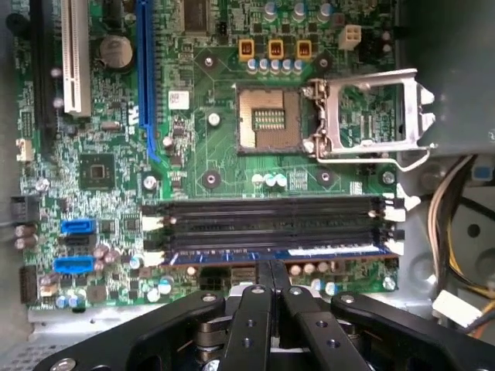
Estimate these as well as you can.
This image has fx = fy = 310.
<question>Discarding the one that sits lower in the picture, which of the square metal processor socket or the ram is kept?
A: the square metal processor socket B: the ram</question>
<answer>A</answer>
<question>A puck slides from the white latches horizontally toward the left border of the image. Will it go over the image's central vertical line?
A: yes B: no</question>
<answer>B</answer>
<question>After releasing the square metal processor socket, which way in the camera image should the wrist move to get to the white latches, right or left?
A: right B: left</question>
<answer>B</answer>
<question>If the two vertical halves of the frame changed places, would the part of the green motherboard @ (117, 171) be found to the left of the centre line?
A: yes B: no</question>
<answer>B</answer>
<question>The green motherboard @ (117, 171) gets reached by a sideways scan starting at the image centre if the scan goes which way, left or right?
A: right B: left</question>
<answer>B</answer>
